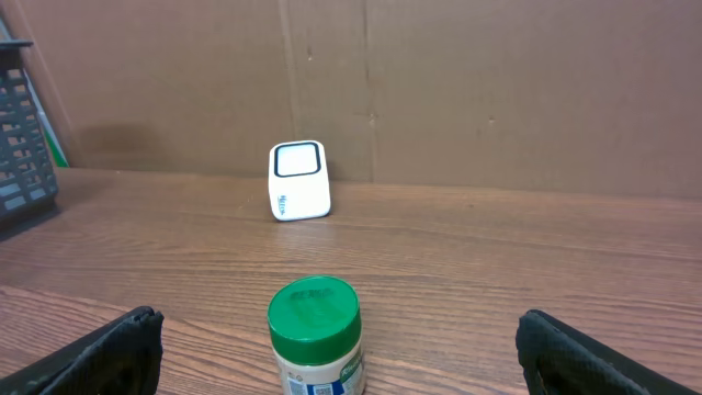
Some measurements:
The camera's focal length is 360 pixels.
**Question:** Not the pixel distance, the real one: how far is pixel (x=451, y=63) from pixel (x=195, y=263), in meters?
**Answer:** I'd say 0.463 meters.

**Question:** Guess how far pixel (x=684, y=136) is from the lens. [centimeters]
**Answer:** 48.8 centimeters.

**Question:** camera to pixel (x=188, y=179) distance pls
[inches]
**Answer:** 29.2 inches or so.

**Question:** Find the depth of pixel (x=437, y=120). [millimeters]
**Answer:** Roughly 580 millimeters.

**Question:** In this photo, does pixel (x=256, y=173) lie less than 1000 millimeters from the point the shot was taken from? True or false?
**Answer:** true

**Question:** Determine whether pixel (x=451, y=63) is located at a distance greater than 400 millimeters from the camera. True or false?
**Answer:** true

